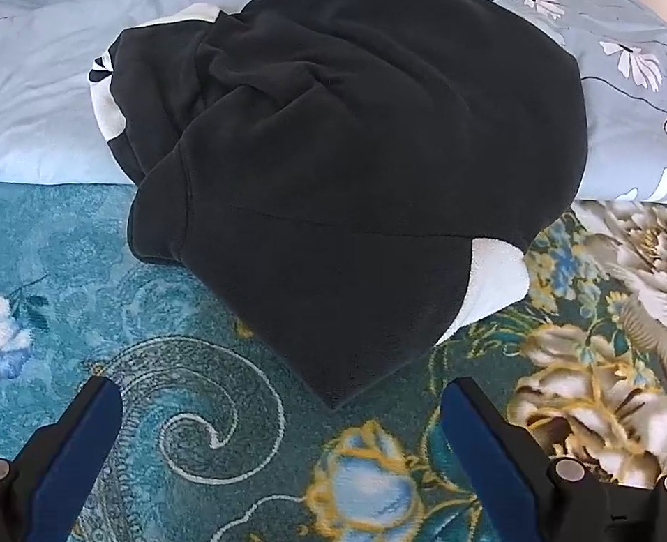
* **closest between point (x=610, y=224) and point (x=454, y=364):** point (x=454, y=364)
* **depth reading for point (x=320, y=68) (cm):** 33.5
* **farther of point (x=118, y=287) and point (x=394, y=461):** point (x=118, y=287)
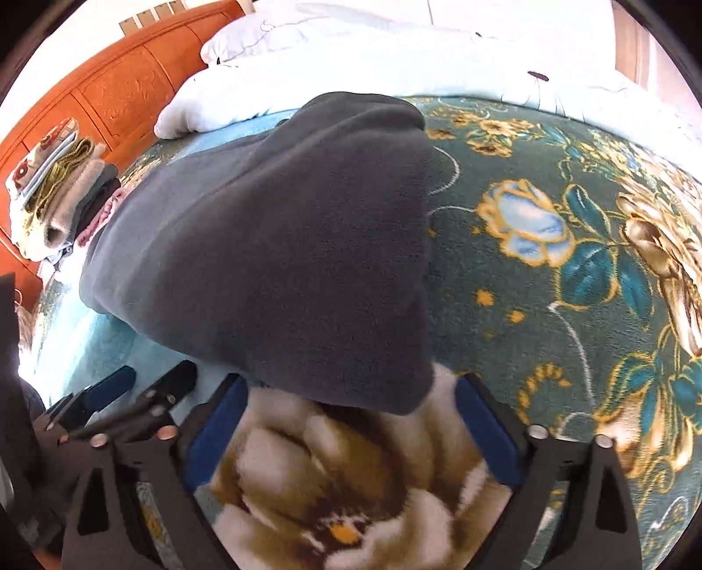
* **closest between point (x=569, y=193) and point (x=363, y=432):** point (x=363, y=432)
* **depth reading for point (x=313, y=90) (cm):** 34.3
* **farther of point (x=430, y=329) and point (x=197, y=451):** point (x=430, y=329)
